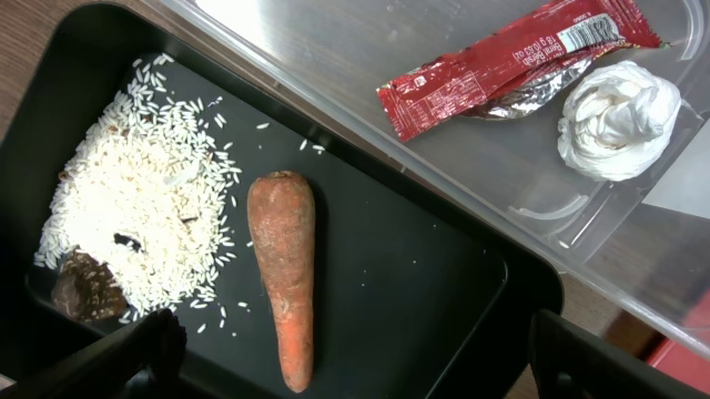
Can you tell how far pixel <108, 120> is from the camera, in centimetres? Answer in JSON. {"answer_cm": 19.7}
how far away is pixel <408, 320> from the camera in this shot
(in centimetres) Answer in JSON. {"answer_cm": 21.8}
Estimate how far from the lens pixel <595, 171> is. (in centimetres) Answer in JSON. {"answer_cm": 17.9}
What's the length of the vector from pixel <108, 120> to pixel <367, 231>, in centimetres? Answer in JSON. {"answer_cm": 15.7}
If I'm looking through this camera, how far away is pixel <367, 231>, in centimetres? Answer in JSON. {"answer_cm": 21.0}
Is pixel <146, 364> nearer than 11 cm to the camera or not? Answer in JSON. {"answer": true}
